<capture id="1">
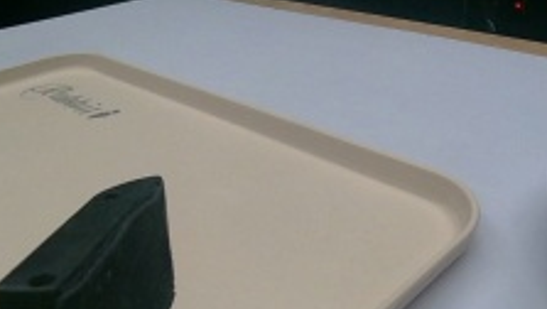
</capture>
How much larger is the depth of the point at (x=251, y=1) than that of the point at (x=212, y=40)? 23.1 centimetres
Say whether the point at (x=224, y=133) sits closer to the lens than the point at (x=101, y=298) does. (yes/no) no
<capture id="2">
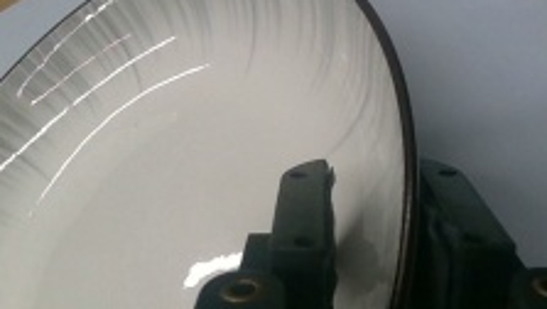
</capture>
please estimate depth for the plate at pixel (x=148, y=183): 17.4 centimetres
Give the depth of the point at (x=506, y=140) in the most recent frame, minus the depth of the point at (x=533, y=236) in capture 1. -9.6 centimetres
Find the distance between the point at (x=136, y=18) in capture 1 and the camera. 60.6 centimetres
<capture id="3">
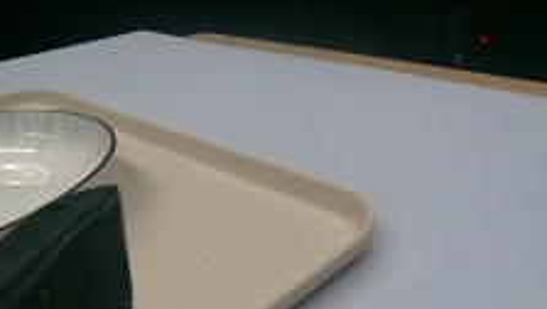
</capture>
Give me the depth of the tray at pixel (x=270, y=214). 26.4 centimetres
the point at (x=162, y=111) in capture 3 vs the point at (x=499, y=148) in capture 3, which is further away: the point at (x=162, y=111) in capture 3
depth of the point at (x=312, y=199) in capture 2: 8.5 centimetres
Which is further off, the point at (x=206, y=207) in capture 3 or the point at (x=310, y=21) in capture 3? the point at (x=310, y=21) in capture 3
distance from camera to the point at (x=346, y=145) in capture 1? 26.4 centimetres
